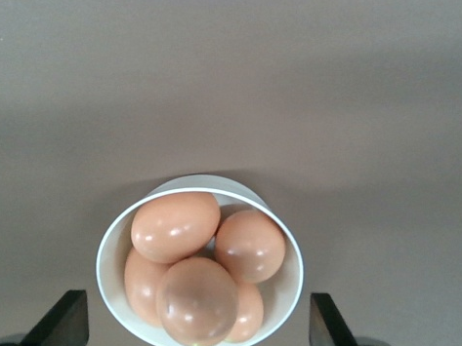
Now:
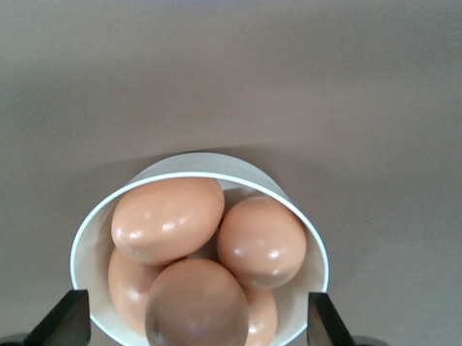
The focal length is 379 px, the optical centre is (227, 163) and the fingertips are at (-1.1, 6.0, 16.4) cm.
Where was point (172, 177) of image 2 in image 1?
[179, 192]
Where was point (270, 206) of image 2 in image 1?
[257, 216]
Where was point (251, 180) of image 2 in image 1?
[242, 195]
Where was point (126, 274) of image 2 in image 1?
[140, 271]
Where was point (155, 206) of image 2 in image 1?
[166, 215]
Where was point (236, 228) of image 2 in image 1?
[230, 234]
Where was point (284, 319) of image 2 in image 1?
[269, 310]
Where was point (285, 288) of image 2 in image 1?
[268, 282]
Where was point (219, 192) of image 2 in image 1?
[216, 206]
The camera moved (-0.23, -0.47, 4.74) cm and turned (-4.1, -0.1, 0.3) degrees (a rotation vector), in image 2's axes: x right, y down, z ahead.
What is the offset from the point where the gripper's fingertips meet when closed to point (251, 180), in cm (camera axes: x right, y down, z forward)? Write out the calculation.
In image 1: (242, 195)
Lens distortion: small
With the camera's turn undone = (242, 195) rotated by (4.1, 0.1, -0.3) degrees = (243, 168)
Shift in y = 168 - 180 = -12 px
Pixels from centre = 168 - 163 = 5 px
Depth = (focal length * move down - pixels from centre * move ahead) / shift = (379 * (-0.47) - 5 * 4.74) / (-12) = (-178.13 - 23.7) / (-12) = -201.83 / (-12) = 16.8 cm
Right of the camera = (x - centre x) * depth / focal length = (251 - 227) * 16.8 / 379 = 1.1 cm
Down from the camera = (y - centre y) * depth / focal length = (180 - 163) * 16.8 / 379 = 0.8 cm
Offset = (right, down, depth) - fingertips = (1.1, 0.8, 16.8) - (-1.1, 6.0, 16.4) = (2.2, -5.2, 0.4) cm
Between the fingers? no
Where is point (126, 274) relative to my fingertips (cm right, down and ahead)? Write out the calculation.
In image 1: (140, 271)
Lens distortion: small
With the camera's turn undone = (140, 271) rotated by (4.1, 0.1, -0.3) degrees = (143, 243)
Shift in y = 243 - 274 = -31 px
Pixels from centre = 243 - 163 = 80 px
Depth = (focal length * move down - pixels from centre * move ahead) / shift = (379 * (-0.47) - 80 * 4.74) / (-31) = (-178.13 - 379.2) / (-31) = -557.33 / (-31) = 18.0 cm
Right of the camera = (x - centre x) * depth / focal length = (126 - 227) * 18.0 / 379 = -4.8 cm
Down from the camera = (y - centre y) * depth / focal length = (274 - 163) * 18.0 / 379 = 5.3 cm
Offset = (right, down, depth) - fingertips = (-4.8, 5.3, 18.0) - (-1.1, 6.0, 16.4) = (-3.7, -0.7, 1.6) cm
Between the fingers? no
